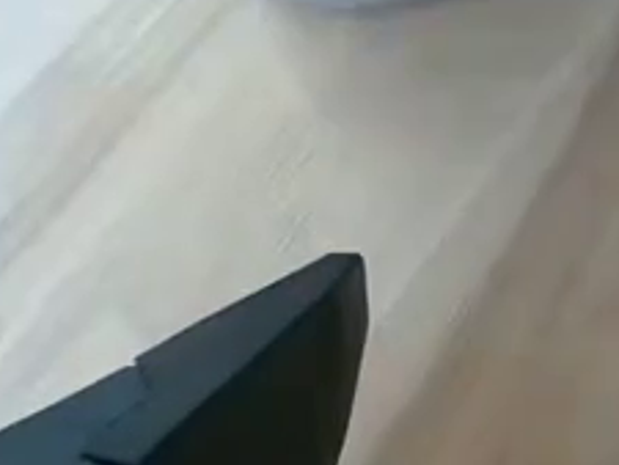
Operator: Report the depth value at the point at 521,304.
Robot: 17.2 centimeters.
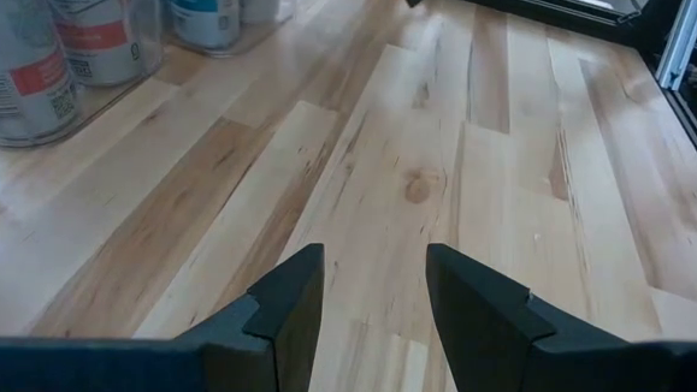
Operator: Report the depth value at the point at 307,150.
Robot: 28.0 centimeters.
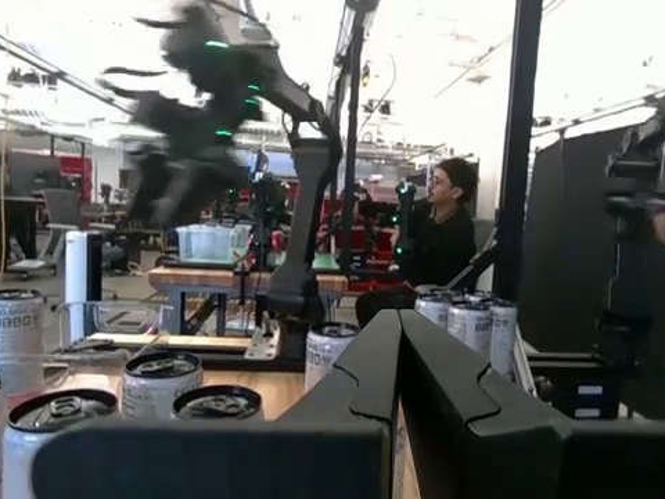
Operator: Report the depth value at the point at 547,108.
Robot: 383.0 centimeters.
